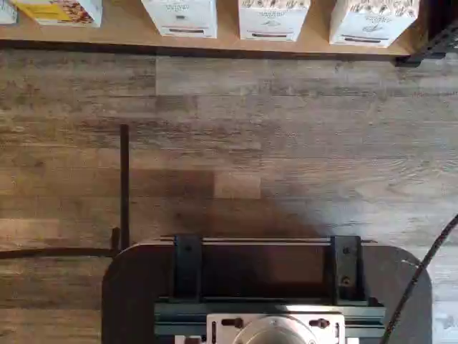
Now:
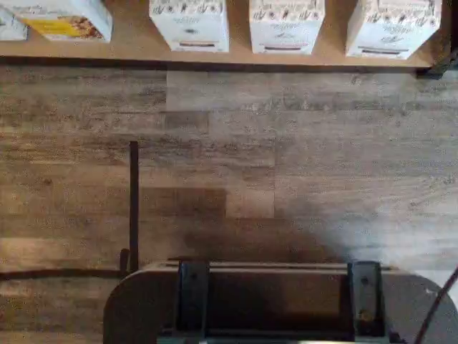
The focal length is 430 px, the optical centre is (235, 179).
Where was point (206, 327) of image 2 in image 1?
[200, 295]
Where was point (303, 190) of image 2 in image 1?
[288, 172]
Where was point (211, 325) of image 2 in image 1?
[205, 293]
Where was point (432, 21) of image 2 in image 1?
[411, 12]
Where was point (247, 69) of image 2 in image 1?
[235, 55]
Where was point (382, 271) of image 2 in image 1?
[362, 244]
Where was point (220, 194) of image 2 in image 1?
[209, 176]
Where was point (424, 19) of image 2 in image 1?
[403, 10]
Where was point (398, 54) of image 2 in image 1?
[379, 42]
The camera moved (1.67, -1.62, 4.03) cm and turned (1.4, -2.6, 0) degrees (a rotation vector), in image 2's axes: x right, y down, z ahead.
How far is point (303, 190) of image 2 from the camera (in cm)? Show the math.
Same point in image 1: (288, 172)
Lens distortion: small
With the camera's turn undone = (288, 172) rotated by (-1.4, 2.6, 0) degrees = (308, 182)
Shift in y = 182 - 190 = -8 px, too small to triangulate
Depth ≈ 94.6 cm
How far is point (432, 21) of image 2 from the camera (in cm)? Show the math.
Same point in image 1: (411, 12)
Lens distortion: small
With the camera's turn undone = (411, 12) rotated by (-1.4, 2.6, 0) degrees = (432, 21)
Shift in x = 432 - 432 = 0 px, too small to triangulate
Depth ≈ 69.2 cm
